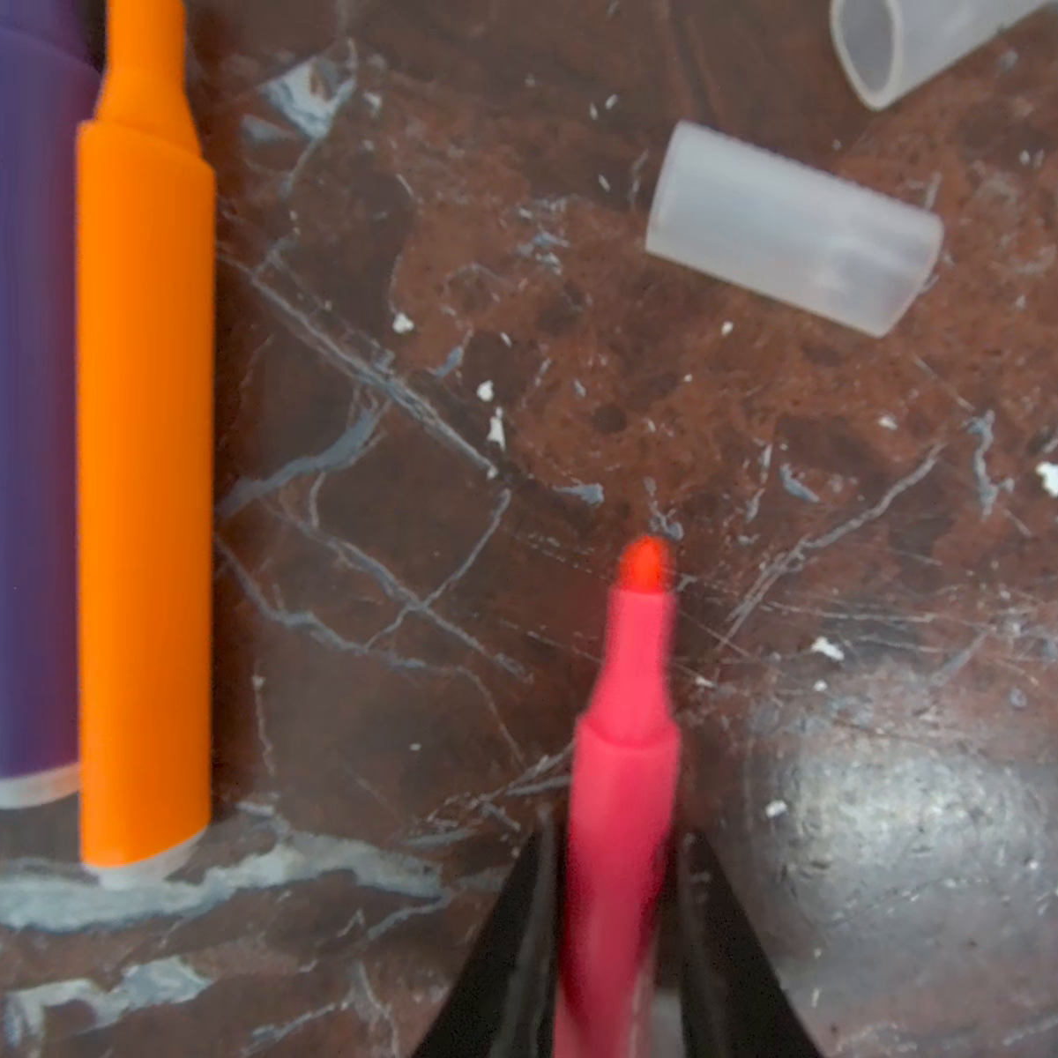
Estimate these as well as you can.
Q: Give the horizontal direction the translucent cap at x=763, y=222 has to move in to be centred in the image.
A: left
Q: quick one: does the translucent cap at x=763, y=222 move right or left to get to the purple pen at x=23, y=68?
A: left
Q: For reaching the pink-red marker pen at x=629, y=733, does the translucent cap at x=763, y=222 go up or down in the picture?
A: down
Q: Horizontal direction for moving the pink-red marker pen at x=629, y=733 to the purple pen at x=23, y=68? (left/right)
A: left
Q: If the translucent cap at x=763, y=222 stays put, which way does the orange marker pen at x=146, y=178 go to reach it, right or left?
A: right
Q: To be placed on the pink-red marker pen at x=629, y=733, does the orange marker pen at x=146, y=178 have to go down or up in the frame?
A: down
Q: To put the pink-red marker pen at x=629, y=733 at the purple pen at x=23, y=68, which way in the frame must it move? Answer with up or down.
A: up
